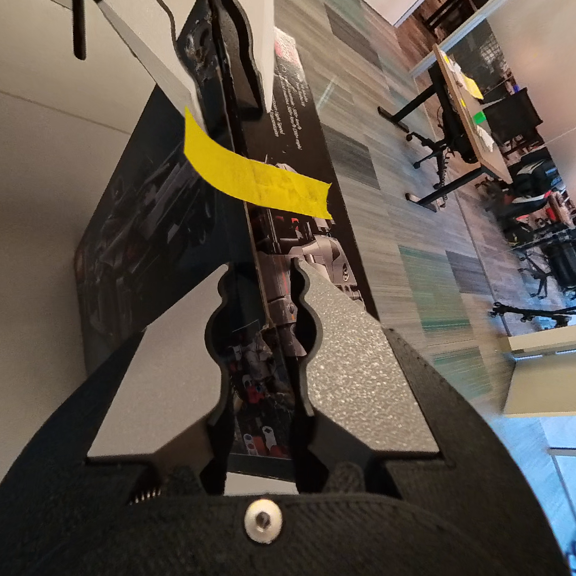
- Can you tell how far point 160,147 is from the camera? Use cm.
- Roughly 22.2 cm from the viewpoint.
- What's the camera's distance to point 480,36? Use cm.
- Looks like 416.0 cm.
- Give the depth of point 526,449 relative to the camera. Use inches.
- Roughly 120.9 in from the viewpoint.
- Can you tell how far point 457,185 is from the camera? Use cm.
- Roughly 311.3 cm.
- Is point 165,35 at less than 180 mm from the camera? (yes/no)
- yes
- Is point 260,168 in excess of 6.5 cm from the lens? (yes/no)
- yes
